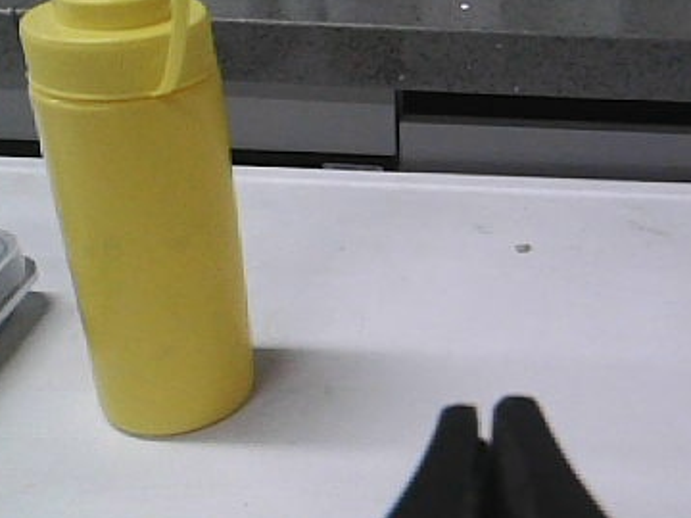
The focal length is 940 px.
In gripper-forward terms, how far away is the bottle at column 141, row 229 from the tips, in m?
approximately 0.207 meters

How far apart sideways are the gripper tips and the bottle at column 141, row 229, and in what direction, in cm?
12.4 centimeters left

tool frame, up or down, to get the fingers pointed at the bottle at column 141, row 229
down

